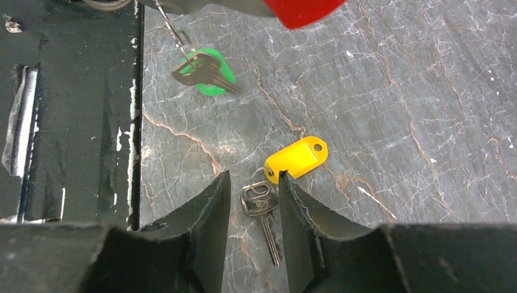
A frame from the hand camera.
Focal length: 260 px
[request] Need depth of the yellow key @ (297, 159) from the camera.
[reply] Roughly 17.9 cm
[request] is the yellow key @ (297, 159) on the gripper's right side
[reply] Yes
